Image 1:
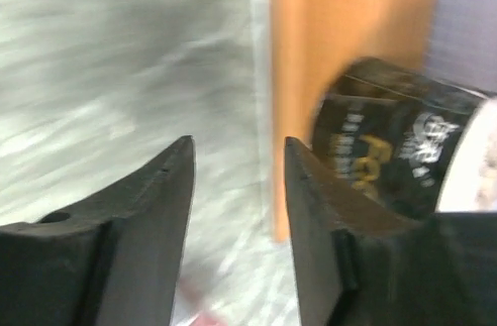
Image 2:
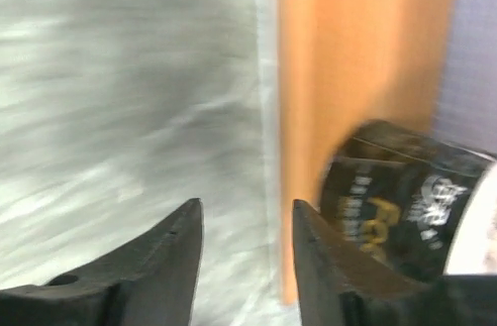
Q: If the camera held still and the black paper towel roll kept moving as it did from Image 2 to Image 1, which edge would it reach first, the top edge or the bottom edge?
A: the top edge
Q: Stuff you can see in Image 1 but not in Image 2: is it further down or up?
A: down
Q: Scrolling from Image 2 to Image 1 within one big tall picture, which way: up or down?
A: down
